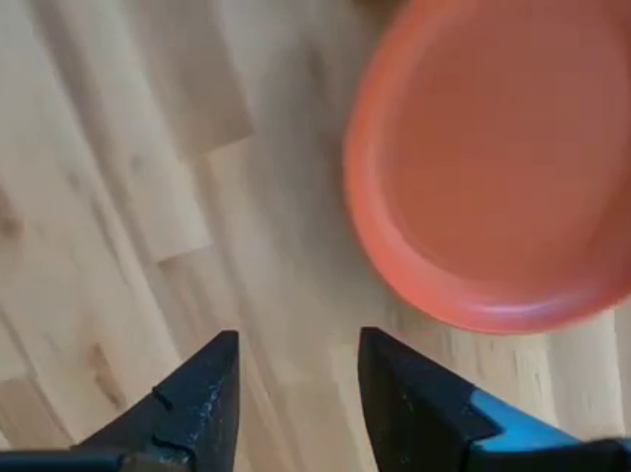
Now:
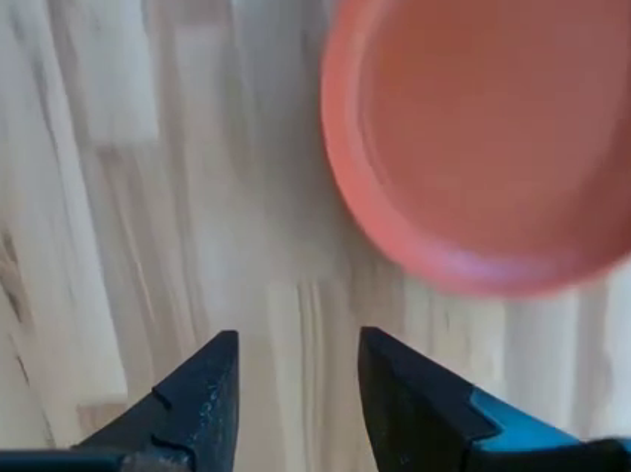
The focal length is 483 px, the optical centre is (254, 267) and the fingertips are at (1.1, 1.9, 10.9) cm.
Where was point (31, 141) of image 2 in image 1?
[102, 268]
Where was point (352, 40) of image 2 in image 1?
[368, 127]
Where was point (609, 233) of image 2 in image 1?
[628, 259]
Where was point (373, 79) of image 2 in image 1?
[390, 159]
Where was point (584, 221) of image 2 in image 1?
[604, 256]
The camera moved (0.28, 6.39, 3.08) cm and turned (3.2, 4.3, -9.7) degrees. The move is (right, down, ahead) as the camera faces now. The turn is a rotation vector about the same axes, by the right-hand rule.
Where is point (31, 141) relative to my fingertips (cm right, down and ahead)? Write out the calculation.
In image 1: (102, 268)
Lens distortion: small
With the camera's turn undone = (102, 268) rotated by (-3.2, -4.3, 9.7) degrees = (61, 266)
Disparity in y = 266 - 141 = 125 px
Pixels from centre = 266 - 267 = -1 px
Depth = (focal length × move down - pixels from centre × move ahead) / disparity = (483 × 6.39 - (-1) × 3.08) / 125 = (3086.37 - (-3.08)) / 125 = 3089.45 / 125 = 24.7 cm
Right of the camera = (x - centre x) × depth / focal length = (31 - 254) × 24.7 / 483 = -11.4 cm
Down from the camera = (y - centre y) × depth / focal length = (141 - 267) × 24.7 / 483 = -6.4 cm
Offset = (right, down, depth) - fingertips = (-11.4, -6.4, 24.7) - (1.1, 1.9, 10.9) = (-12.5, -8.3, 13.8) cm
Between the fingers? no
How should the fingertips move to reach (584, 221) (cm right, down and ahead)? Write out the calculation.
In image 1: (604, 256)
Lens distortion: small
With the camera's turn undone = (604, 256) rotated by (-3.2, -4.3, 9.7) degrees = (548, 336)
Disparity in y = 336 - 221 = 115 px
Pixels from centre = 336 - 267 = 69 px
Depth = (focal length × move down - pixels from centre × move ahead) / disparity = (483 × 6.39 - 69 × 3.08) / 115 = (3086.37 - 212.52) / 115 = 2873.85 / 115 = 25.0 cm
Right of the camera = (x - centre x) × depth / focal length = (584 - 254) × 25.0 / 483 = 17.1 cm
Down from the camera = (y - centre y) × depth / focal length = (221 - 267) × 25.0 / 483 = -2.4 cm
Offset = (right, down, depth) - fingertips = (17.1, -2.4, 25.0) - (1.1, 1.9, 10.9) = (16.0, -4.3, 14.1) cm
Between the fingers? no
